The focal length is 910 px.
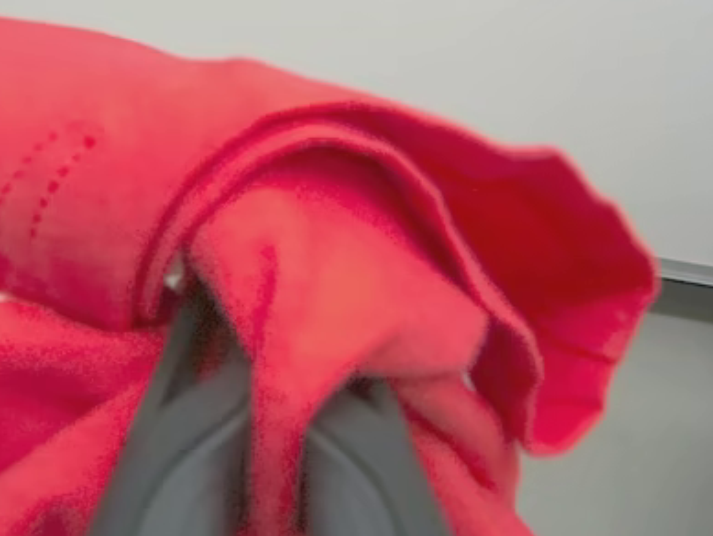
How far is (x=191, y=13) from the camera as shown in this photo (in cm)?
69.1

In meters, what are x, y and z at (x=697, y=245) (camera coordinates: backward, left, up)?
(-0.735, -0.269, 0.019)

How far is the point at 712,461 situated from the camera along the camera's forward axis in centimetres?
70.1

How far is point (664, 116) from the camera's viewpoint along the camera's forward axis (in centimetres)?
66.6

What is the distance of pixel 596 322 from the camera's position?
113 mm

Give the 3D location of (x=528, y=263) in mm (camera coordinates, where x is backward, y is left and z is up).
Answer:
(-111, -21, 1)

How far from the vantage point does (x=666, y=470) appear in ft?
2.275

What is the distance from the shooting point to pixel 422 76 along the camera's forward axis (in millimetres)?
685

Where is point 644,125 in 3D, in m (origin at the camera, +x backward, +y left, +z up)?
(-0.675, -0.210, 0.105)

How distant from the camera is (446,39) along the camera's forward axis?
0.660 metres

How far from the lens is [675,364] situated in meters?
0.770

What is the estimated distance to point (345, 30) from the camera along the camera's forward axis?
2.207ft
